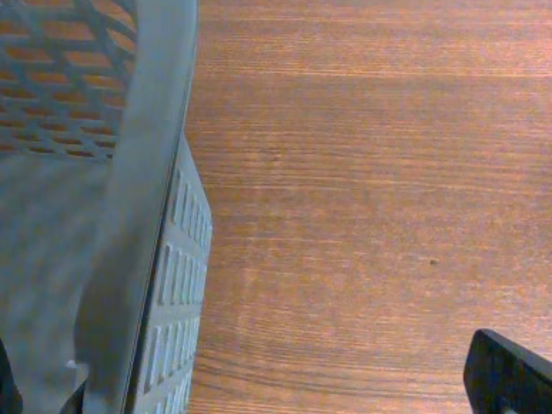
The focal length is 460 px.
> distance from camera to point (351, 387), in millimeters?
367 millimeters.
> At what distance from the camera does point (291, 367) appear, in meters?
0.373 meters.
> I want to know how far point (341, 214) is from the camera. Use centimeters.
39.8 centimeters.
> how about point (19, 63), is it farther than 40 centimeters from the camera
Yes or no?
No.
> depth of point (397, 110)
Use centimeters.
41.5 centimeters.
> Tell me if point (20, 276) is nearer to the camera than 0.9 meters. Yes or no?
Yes.
